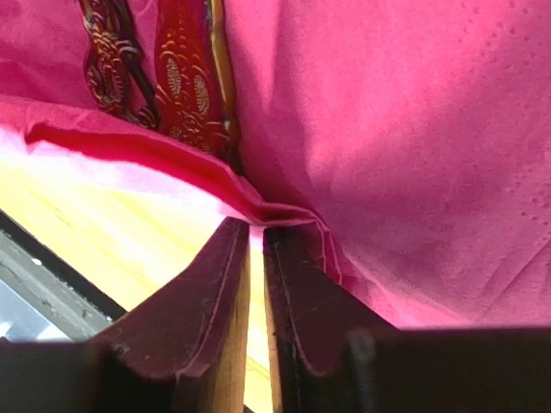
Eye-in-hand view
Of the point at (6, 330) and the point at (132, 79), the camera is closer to the point at (132, 79).
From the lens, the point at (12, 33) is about 154 millimeters away.
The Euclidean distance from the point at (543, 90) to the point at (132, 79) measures 87 millimeters.
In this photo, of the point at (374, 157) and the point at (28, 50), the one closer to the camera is the point at (374, 157).
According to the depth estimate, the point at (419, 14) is 84 millimeters from the camera.
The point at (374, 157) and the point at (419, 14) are 30 millimeters apart.
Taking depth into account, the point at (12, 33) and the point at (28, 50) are 6 millimeters apart.
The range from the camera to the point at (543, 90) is 82 millimeters.
